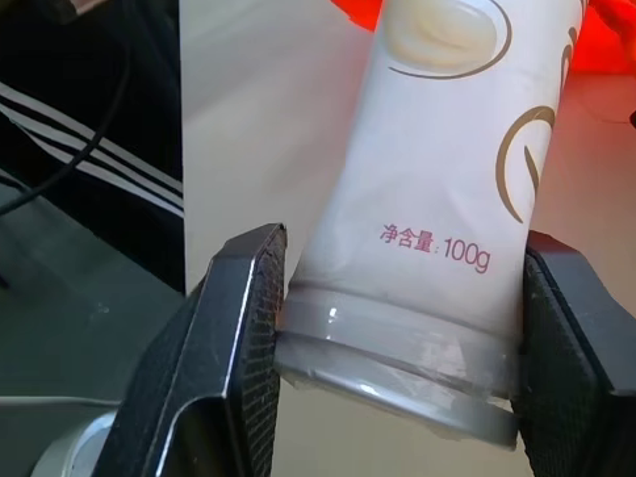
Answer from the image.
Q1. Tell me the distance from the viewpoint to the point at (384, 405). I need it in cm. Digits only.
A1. 7.3

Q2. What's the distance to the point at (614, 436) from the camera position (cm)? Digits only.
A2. 6.1

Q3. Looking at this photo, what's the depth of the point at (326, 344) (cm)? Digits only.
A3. 7.8

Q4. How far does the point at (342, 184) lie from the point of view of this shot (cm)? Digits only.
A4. 9.5

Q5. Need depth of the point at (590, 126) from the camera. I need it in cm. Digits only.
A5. 16.4

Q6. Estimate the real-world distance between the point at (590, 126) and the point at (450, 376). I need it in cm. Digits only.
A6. 12.8

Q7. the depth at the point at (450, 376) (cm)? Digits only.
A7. 7.4

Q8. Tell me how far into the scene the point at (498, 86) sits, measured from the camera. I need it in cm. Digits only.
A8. 9.2

